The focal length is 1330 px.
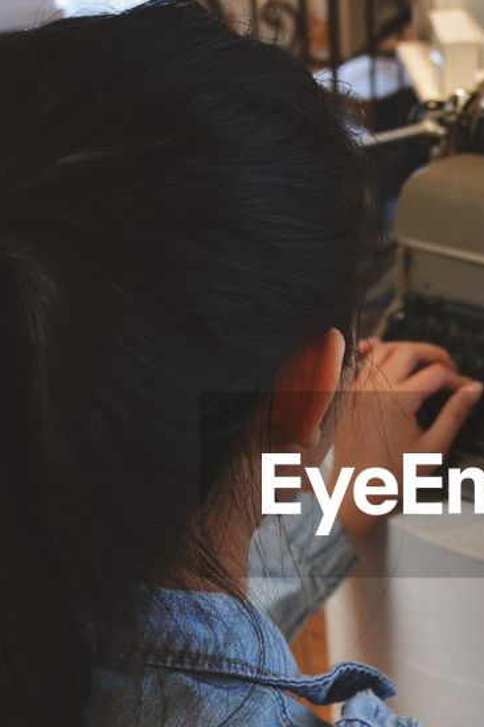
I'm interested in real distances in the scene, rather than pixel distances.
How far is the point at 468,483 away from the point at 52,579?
24.2 inches

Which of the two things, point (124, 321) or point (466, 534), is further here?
point (466, 534)

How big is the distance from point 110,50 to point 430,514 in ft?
2.08

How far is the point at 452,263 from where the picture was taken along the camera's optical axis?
1.21m

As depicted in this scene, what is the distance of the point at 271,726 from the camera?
608 mm

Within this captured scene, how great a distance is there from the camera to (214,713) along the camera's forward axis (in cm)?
60

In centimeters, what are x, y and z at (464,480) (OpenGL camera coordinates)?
(19, -10, -111)

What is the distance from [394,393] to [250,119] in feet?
1.54

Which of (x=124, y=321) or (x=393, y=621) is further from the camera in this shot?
(x=393, y=621)

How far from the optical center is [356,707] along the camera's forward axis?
24.8 inches

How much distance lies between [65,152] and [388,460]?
1.86ft

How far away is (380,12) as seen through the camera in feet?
7.88

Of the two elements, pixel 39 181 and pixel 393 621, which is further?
pixel 393 621

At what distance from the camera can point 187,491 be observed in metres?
0.58

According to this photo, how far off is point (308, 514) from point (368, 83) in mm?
1470

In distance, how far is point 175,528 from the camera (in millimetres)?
587

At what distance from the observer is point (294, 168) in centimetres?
60

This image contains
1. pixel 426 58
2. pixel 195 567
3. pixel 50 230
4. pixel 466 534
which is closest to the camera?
pixel 50 230

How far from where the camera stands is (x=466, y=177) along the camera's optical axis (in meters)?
1.21

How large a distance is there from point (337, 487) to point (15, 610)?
1.78 ft

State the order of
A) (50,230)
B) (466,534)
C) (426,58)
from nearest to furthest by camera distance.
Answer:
(50,230) < (466,534) < (426,58)

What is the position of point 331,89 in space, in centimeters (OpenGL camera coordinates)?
(5, 14, -71)

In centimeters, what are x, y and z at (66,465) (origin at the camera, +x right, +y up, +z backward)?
(-7, -4, -54)
